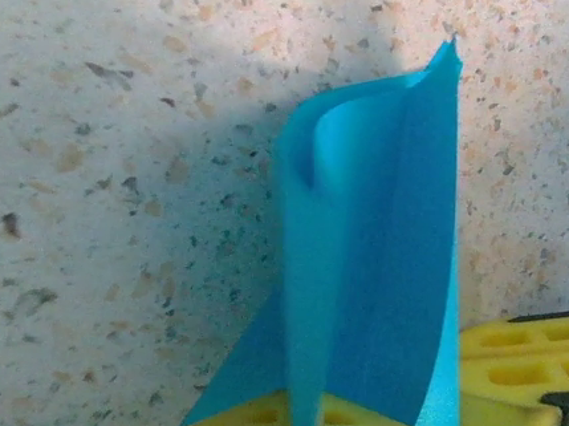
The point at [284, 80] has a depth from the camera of 9.1 centimeters.
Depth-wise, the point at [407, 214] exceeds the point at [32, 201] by 2.5 centimeters.
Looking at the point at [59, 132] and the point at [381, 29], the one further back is the point at [381, 29].
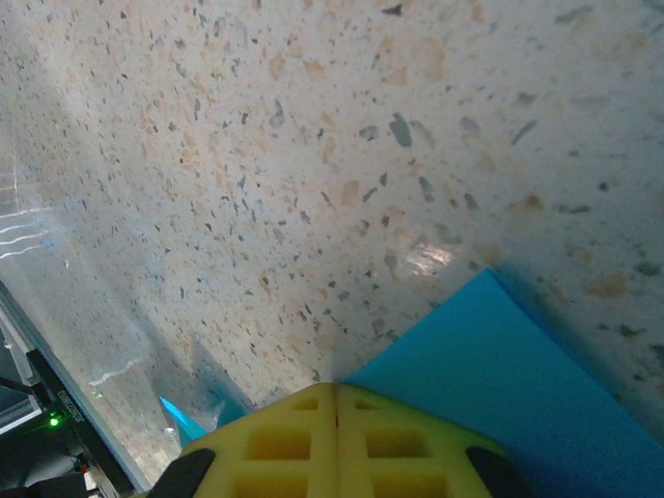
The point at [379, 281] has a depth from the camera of 7.3 centimeters.
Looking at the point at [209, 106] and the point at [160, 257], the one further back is the point at [160, 257].
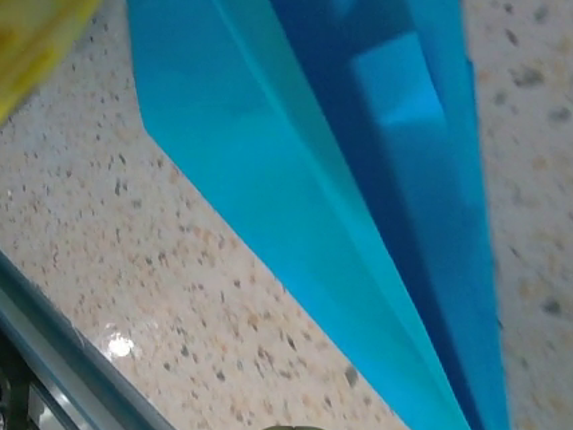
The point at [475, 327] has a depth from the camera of 10.0 centimeters.
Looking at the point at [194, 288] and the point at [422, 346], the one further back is the point at [194, 288].
